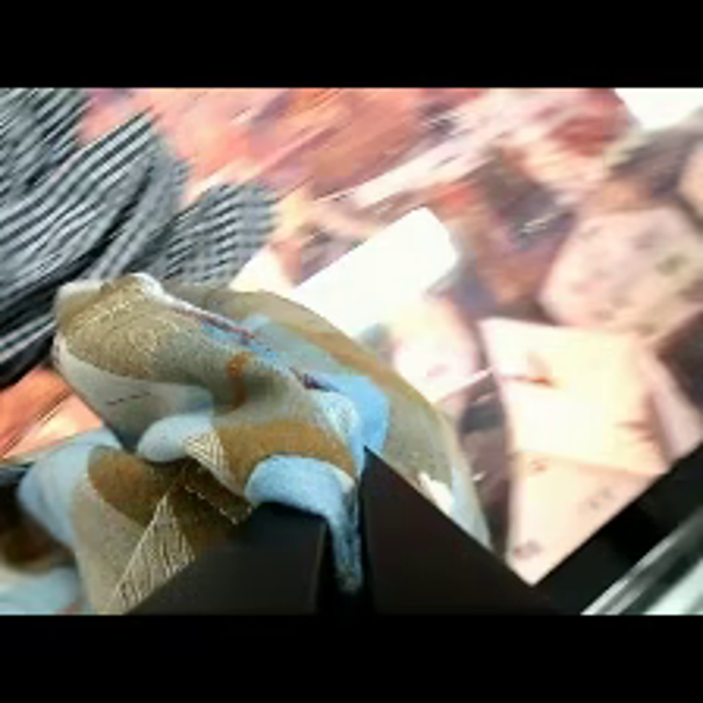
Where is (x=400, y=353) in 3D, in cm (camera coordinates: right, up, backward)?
(5.1, 0.8, -53.2)

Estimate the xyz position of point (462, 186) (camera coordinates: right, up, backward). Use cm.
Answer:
(10.4, 13.6, -58.0)

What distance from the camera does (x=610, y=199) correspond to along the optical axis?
1.890ft

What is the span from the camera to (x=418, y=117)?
60.3 centimetres

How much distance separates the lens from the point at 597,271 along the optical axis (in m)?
0.554

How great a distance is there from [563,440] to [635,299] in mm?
124

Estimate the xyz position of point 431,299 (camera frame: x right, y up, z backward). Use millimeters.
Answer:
(75, 46, -547)

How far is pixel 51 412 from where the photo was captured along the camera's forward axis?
20.39 inches

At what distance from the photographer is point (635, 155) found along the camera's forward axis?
591 mm

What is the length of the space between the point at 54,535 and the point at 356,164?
50.8 centimetres

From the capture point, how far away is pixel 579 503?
49.0 cm

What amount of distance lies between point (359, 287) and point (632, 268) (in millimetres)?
202

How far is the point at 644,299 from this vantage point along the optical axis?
1.793 feet

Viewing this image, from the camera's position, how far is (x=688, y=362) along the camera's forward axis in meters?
0.529

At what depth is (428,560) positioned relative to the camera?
115mm

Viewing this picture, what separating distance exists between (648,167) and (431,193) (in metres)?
0.171

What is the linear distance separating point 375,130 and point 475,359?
0.206 metres

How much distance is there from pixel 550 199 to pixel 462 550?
0.507 m
